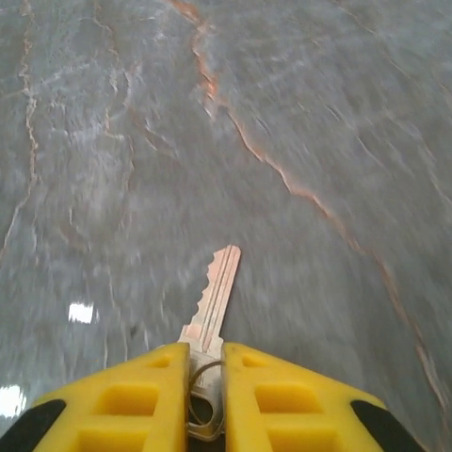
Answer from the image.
Q: Estimate the left/right move needed to align the gripper with the key at pixel (201,333). (Unit: millimeters) Tell me briefly.
A: Roughly 2 millimeters left.
Q: In the direction the gripper is pointing, how far off is the key at pixel (201,333) in millimeters? Tell me briefly.
A: 10 millimeters ahead.
